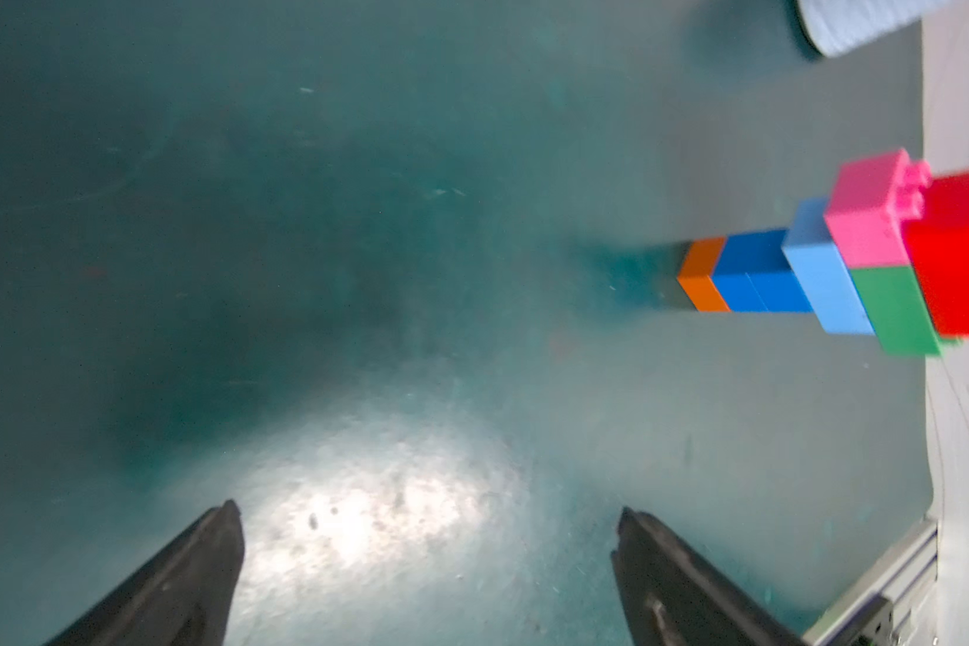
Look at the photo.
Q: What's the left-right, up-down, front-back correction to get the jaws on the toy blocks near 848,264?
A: right: 7.2 inches / up: 1.1 inches / forward: 3.9 inches
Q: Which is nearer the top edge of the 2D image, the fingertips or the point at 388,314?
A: the point at 388,314
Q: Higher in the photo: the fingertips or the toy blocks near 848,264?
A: the toy blocks near 848,264
